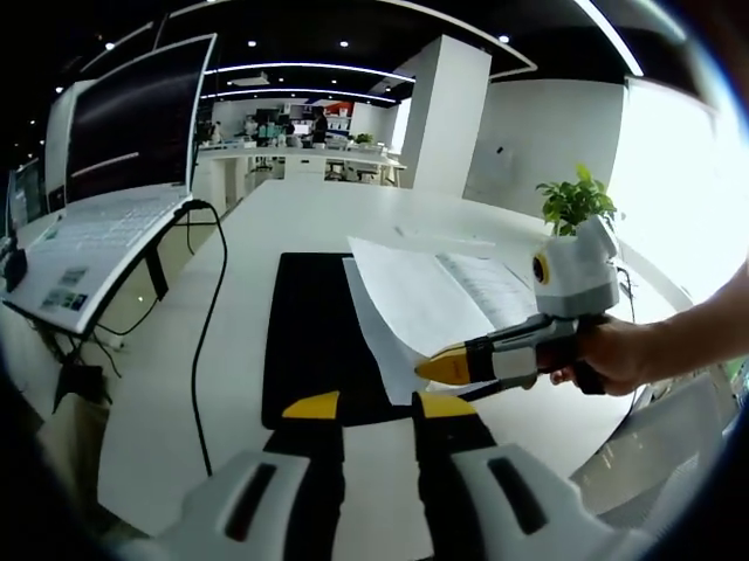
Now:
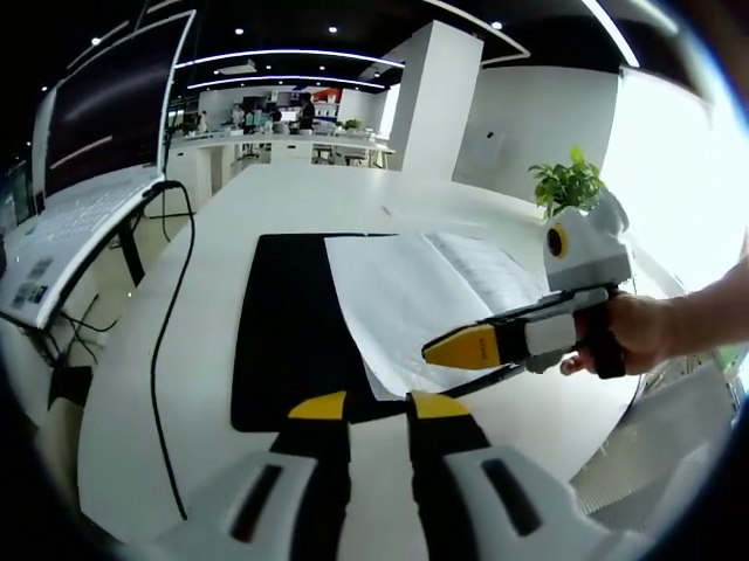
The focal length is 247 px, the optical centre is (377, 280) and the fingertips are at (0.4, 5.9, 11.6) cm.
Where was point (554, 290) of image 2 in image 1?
[540, 312]
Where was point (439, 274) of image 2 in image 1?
[449, 292]
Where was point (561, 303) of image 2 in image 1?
[536, 330]
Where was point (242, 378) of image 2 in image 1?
[273, 383]
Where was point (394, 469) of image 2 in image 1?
[403, 465]
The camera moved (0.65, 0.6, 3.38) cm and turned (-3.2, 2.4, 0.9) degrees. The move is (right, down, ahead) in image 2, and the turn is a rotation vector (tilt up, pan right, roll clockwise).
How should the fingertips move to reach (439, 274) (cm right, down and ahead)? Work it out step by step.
Same point in image 1: (449, 292)
Lens distortion: small
Corrected for the turn = (449, 292) rotated by (3.2, -2.4, -0.9) degrees = (438, 277)
Disparity in y = 277 - 274 = 3 px, too small to triangulate
Estimated depth ≈ 35.0 cm
Right of the camera = (x - centre x) · depth / focal length = (439 - 377) · 35.0 / 247 = 8.8 cm
Down from the camera = (y - centre y) · depth / focal length = (274 - 280) · 35.0 / 247 = -0.9 cm
From the fingertips = (right, down, depth) - fingertips = (8.8, -0.9, 35.0) - (0.4, 5.9, 11.6) = (8.4, -6.8, 23.4) cm
Between the fingers? no
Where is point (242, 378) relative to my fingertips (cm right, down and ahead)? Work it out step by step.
Same point in image 1: (273, 383)
Lens distortion: too large to triangulate
Estimated depth ≈ 17.7 cm
Right of the camera ≈ -11.6 cm
Down from the camera ≈ 8.4 cm
From the fingertips = (right, down, depth) - fingertips = (-11.6, 8.4, 17.7) - (0.4, 5.9, 11.6) = (-12.0, 2.5, 6.1) cm
Between the fingers? no
